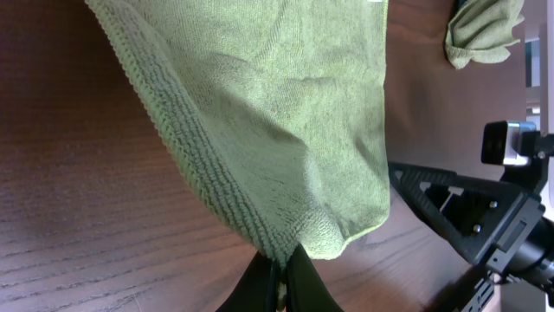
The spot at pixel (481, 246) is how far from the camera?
214 mm
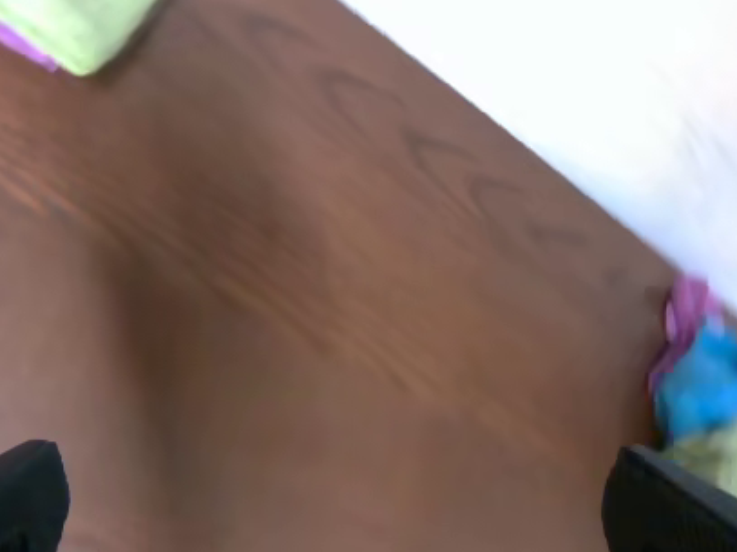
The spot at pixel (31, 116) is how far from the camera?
400 mm
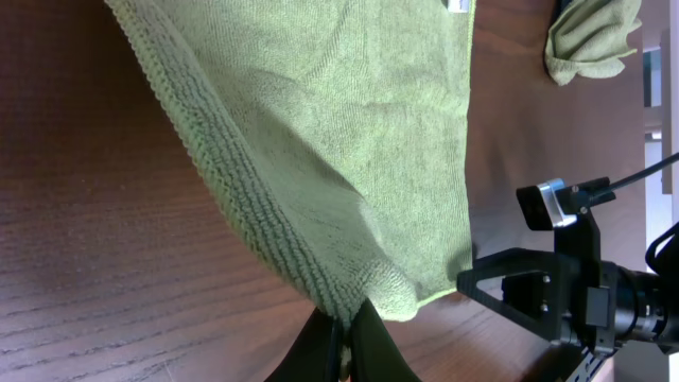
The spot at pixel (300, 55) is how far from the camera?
207 mm
